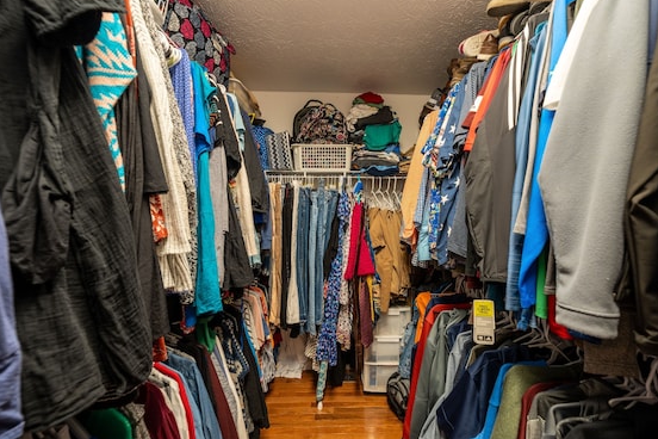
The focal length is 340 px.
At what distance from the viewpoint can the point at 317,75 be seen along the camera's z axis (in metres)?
2.28

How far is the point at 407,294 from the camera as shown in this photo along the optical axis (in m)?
2.28

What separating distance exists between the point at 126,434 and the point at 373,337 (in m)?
1.69

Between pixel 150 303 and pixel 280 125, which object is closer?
pixel 150 303

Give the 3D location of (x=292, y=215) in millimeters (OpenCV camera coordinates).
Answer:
(-222, -24, 2103)

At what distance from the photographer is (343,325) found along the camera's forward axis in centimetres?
217

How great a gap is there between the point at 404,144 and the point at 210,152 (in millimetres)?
1874

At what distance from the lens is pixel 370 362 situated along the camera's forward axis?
224 centimetres

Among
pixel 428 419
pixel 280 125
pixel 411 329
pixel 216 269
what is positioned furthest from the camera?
pixel 280 125

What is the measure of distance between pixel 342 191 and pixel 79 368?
1.83 m

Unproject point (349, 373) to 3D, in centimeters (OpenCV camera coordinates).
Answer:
(16, 113, 243)

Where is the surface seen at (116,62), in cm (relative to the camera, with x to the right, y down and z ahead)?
(-35, -26, 57)

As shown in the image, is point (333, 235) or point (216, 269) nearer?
point (216, 269)

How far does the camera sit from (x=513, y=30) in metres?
1.08

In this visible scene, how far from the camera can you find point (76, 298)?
45 cm

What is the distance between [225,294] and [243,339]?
45 cm

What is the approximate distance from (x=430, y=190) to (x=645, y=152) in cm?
97

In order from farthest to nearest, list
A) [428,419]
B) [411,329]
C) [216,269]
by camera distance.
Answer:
[411,329] > [428,419] > [216,269]

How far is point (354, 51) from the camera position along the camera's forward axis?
1.94 metres

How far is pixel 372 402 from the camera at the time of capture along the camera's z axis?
7.11 feet

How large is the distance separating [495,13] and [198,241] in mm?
1235

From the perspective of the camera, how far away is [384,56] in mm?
1990
